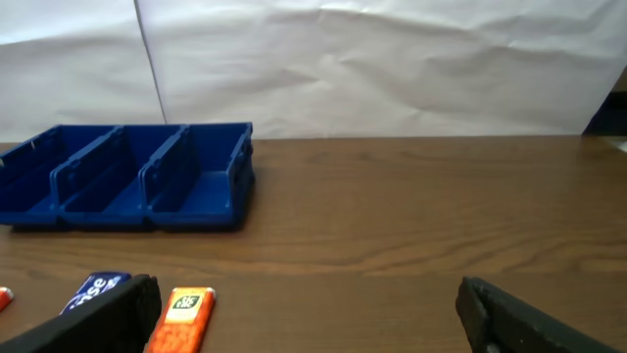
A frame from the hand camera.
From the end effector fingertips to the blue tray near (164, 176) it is 339mm.
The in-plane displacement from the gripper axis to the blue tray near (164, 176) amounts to 183mm to the left and 105mm down.
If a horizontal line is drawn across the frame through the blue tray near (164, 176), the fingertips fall below it.
